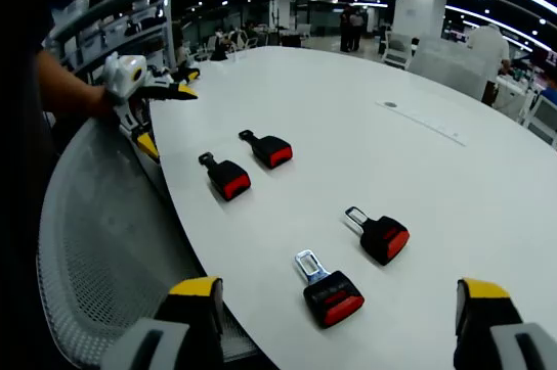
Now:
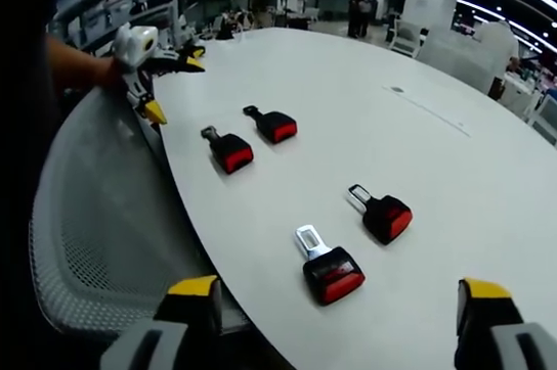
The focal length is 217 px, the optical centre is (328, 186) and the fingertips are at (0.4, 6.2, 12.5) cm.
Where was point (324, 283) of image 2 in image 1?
[324, 307]
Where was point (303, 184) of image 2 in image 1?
[302, 206]
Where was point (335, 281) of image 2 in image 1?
[335, 305]
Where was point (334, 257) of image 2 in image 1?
[333, 281]
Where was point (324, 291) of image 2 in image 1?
[325, 315]
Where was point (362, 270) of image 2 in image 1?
[361, 292]
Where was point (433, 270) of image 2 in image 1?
[432, 286]
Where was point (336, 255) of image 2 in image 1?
[335, 278]
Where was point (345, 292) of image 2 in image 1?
[345, 315]
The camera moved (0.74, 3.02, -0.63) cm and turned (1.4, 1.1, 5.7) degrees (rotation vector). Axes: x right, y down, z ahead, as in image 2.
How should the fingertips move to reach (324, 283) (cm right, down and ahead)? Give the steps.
Same point in image 1: (324, 307)
Lens distortion: too large to triangulate
Estimated depth ≈ 18.7 cm
Right of the camera ≈ -0.4 cm
Down from the camera ≈ 8.9 cm
Offset = (right, down, depth) - fingertips = (-0.4, 8.9, 18.7) - (0.4, 6.2, 12.5) = (-0.8, 2.7, 6.2) cm
Between the fingers? no
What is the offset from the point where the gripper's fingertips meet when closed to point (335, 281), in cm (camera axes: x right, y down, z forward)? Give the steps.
Same point in image 1: (335, 305)
Lens distortion: too large to triangulate
Estimated depth ≈ 19.0 cm
Right of the camera ≈ 0.7 cm
Down from the camera ≈ 8.9 cm
Offset = (right, down, depth) - fingertips = (0.7, 8.9, 19.0) - (0.4, 6.2, 12.5) = (0.3, 2.7, 6.5) cm
Between the fingers? no
